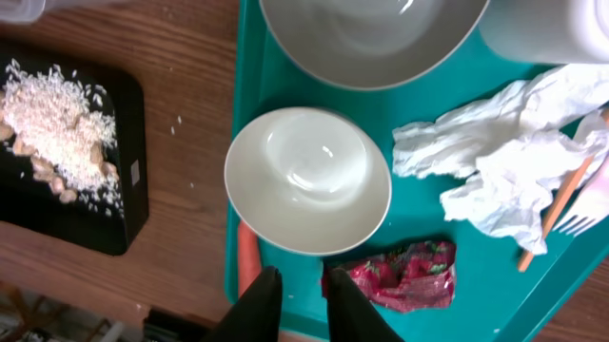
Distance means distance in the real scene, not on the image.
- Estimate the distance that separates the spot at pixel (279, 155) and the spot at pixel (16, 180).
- 31.1 cm
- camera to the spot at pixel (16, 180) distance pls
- 33.9 cm
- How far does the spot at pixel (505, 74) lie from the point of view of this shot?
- 20.1 cm
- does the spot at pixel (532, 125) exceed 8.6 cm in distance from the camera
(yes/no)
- Yes
